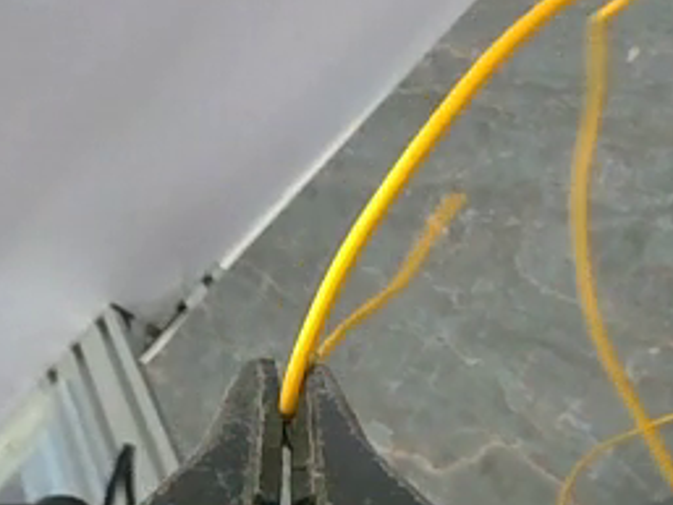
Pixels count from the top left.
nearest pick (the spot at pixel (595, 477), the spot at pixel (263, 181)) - the spot at pixel (595, 477)
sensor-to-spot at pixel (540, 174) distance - 59.4cm
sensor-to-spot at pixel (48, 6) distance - 66.7cm
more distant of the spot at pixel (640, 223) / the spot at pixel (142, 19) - the spot at pixel (142, 19)
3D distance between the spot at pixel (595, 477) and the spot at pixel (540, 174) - 19.0cm
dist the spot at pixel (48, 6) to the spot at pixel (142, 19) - 6.5cm
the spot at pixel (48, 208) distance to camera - 74.4cm
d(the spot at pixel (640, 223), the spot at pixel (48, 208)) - 42.4cm
